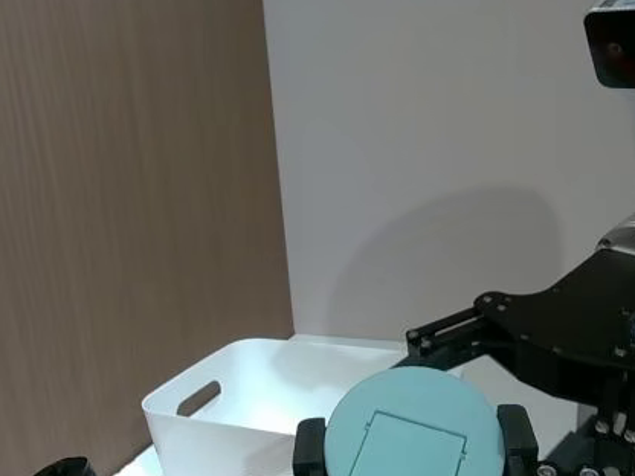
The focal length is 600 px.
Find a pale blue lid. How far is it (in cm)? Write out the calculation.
Pixel: (411, 467)
Opposite edges: (328, 475), (503, 453)
Size in the image = √((503 - 328)² + (475 - 453)²) = 176 px
True size ≈ 4.8 cm
Depth = focal length · true size / size in the image = 600 · 4.8 / 176 = 16.4 cm
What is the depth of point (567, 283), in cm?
29.8
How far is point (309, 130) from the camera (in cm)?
97.5
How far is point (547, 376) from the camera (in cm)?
26.2
